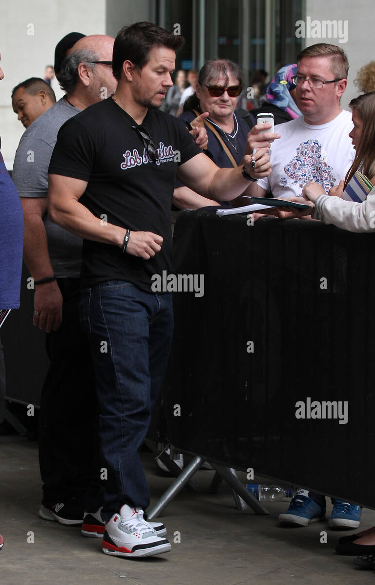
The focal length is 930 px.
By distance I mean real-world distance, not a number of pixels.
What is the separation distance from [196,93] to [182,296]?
1918mm

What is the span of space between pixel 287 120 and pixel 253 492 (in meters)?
2.46

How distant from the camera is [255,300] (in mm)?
4179

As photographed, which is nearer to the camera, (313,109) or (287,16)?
(313,109)

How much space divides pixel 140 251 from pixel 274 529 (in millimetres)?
1577

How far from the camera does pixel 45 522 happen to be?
4.57 metres

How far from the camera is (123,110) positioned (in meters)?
4.05

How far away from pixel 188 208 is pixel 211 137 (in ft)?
2.79

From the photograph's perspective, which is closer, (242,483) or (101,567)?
(101,567)

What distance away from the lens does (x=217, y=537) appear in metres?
4.34

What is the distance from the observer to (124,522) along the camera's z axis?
3.98 meters

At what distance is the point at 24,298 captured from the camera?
6181 millimetres

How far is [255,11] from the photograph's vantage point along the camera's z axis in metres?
22.5

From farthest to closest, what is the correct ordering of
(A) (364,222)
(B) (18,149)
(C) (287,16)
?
(C) (287,16)
(B) (18,149)
(A) (364,222)

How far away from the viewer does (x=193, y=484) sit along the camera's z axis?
5.23 m

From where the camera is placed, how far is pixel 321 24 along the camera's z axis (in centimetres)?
1523

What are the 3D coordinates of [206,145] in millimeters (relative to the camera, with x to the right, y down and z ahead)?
(104, -810, 5143)

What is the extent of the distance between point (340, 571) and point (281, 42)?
19513 mm

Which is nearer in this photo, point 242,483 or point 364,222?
point 364,222

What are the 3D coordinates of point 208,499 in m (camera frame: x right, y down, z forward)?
(0.12, 1.12, 5.02)

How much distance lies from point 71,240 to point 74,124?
71 centimetres

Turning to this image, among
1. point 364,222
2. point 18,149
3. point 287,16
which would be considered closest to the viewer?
point 364,222

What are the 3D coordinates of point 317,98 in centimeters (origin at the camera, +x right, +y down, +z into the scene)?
(66, -99, 477)
